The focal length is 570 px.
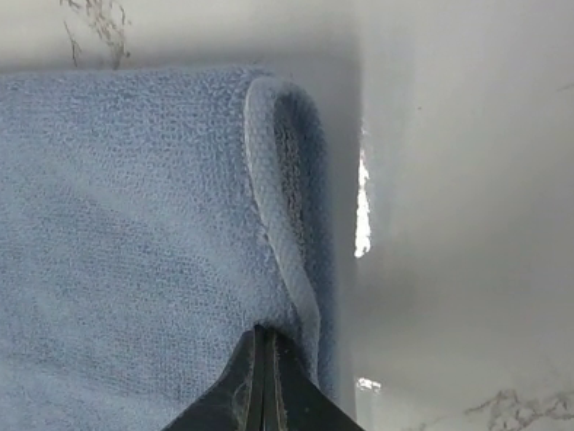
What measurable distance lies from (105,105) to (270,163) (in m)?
0.048

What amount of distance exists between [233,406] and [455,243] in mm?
60

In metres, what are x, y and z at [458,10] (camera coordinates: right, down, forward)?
(0.033, -0.039, 0.113)

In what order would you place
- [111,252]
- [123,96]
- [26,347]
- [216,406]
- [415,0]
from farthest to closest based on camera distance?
[26,347]
[111,252]
[123,96]
[415,0]
[216,406]

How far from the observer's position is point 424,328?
13.1 centimetres

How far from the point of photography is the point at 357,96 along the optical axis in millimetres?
126

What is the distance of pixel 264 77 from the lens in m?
0.122

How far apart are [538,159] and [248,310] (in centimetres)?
7.3

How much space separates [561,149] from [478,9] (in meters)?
0.031

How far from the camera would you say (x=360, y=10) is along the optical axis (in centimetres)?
12.1

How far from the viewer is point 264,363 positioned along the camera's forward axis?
0.119 m

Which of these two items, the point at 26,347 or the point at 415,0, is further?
the point at 26,347

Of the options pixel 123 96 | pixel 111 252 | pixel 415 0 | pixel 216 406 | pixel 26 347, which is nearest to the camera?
pixel 216 406

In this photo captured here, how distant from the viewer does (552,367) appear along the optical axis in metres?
0.120

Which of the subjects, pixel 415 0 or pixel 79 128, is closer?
pixel 415 0

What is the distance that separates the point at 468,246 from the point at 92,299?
0.110 metres

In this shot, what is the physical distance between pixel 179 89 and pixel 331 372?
0.256ft

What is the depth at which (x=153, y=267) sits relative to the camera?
0.154 m

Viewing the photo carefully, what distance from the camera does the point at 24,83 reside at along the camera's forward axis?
15.6 centimetres

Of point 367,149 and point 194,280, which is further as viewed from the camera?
point 194,280

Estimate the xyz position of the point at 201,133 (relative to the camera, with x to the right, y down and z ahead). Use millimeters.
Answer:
(-19, -18, 130)

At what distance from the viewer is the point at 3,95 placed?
0.160m

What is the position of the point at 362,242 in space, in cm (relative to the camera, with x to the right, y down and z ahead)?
(1.7, 0.6, 13.3)
